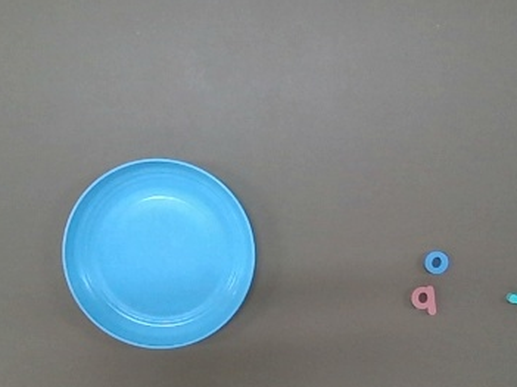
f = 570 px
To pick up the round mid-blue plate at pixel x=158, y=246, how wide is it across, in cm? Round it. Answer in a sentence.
For the round mid-blue plate at pixel x=158, y=246, the width is 20 centimeters.
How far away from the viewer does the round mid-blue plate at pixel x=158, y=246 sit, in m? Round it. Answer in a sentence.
Looking through the camera, the round mid-blue plate at pixel x=158, y=246 is about 0.61 meters away.
